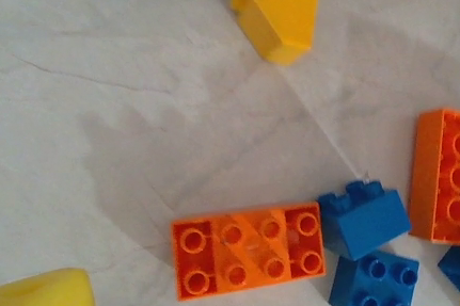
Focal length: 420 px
Asked to hand over the left-hand one of the two as seen in the picture, which would you give, the orange brick near (249, 250) or the loose blue brick near (365, 218)? Answer: the orange brick
If I nudge the loose blue brick near (365, 218) away from the orange brick near (249, 250), which way does it travel in the photo, right or left? Answer: right
